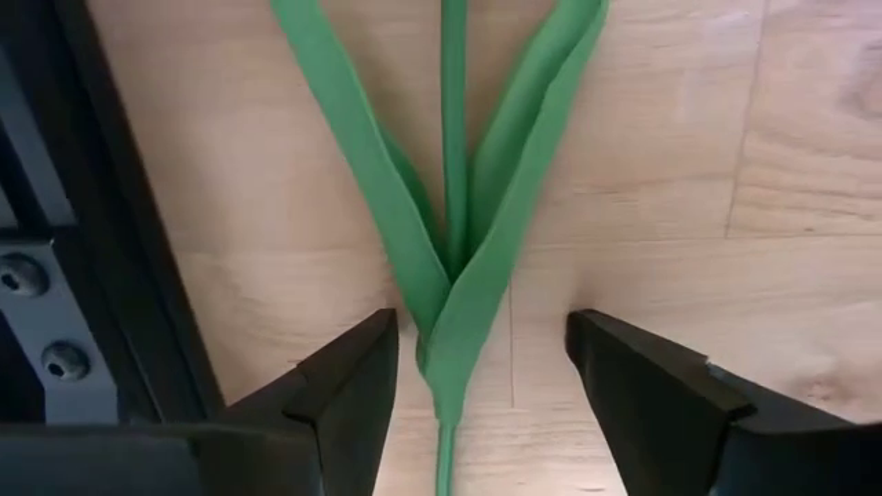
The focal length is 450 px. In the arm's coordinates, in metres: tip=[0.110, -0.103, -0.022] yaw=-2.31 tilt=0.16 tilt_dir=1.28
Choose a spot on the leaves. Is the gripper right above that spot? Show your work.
Leaves: at (455, 298)
Going straight down, the gripper lands at: (486, 330)
Error right in the image ≈ -0.006 m
Error up in the image ≈ 0.016 m
Image right, in the arm's axes = (cos(yaw), sin(yaw)) = (cos(-2.31), sin(-2.31)) = (-0.674, -0.739)
Image up, in the arm's axes = (-sin(yaw), cos(yaw)) = (0.739, -0.674)
Move = error right × image right + error up × image up = -0.006 × (-0.674, -0.739) + 0.016 × (0.739, -0.674) = (0.016, -0.006) m
Target = tip + move = (0.110, -0.103) + (0.016, -0.006) = (0.126, -0.109) m
Length of the move = √(0.016² + (-0.006)²) = 0.017 m
Lined up (within 0.02 m)? 0.017 < 0.02, so yes
